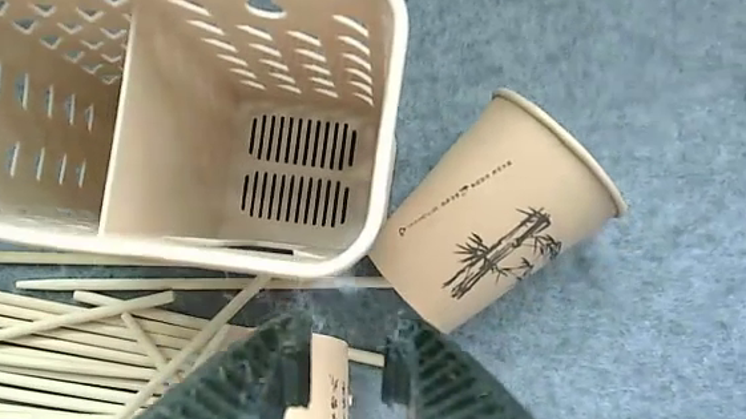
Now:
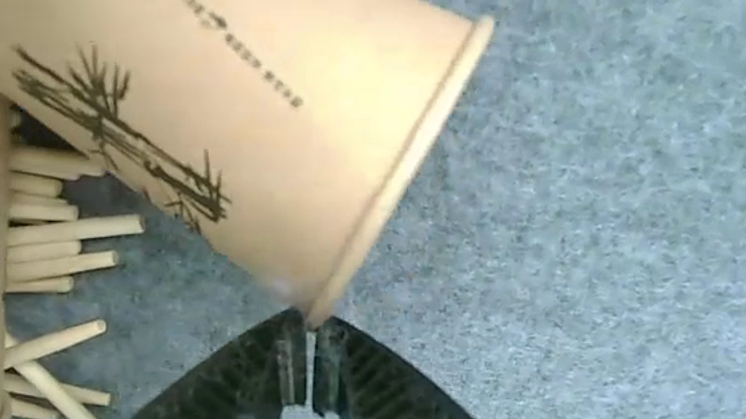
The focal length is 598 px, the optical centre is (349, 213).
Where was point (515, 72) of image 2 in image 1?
[585, 334]
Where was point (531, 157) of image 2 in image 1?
[604, 385]
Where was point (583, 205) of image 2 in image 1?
[643, 414]
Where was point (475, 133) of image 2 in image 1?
[568, 371]
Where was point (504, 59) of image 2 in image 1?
[578, 327]
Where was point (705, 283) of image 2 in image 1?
out of view
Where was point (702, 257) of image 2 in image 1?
out of view
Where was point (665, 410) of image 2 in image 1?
out of view
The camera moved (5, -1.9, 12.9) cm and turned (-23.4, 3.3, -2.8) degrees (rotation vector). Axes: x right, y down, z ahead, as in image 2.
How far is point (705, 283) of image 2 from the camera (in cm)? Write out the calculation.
Match in image 1: out of view, so can't triangulate
Depth ≈ 18.4 cm
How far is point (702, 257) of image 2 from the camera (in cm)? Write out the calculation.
Match in image 1: out of view, so can't triangulate
Depth ≈ 18.0 cm
